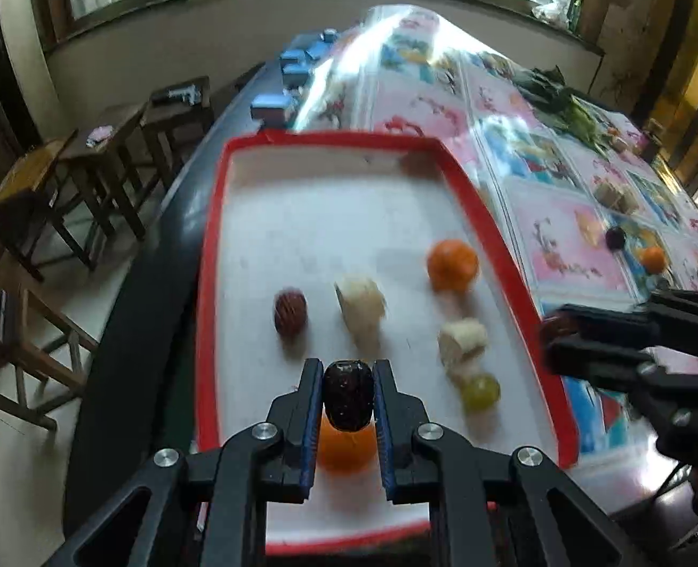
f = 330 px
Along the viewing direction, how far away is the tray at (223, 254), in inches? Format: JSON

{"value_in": 8.8}

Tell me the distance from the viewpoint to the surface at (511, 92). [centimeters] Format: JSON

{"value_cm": 45.7}

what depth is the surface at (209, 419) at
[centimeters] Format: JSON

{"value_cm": 15.3}

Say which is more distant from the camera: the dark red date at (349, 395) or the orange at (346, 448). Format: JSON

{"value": "orange"}

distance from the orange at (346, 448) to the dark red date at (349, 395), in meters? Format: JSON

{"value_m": 0.048}

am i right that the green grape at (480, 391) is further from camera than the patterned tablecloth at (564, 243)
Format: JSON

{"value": false}

